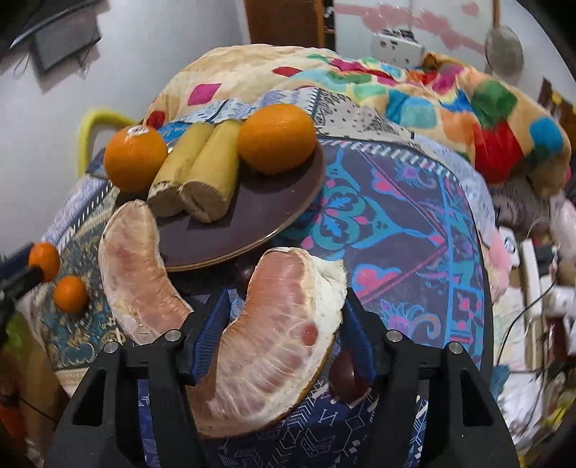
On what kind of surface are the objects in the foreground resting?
They are resting on a surface covered with patterned fabric.
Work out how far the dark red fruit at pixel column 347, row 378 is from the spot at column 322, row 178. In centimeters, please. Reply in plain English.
~12.1 centimeters
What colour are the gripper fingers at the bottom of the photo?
The gripper fingers are black.
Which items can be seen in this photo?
The photo shows orange fruits, peeled citrus-like segments, tan cylindrical items, a round plate, dark red oval items, patterned cloths and black gripper fingers.
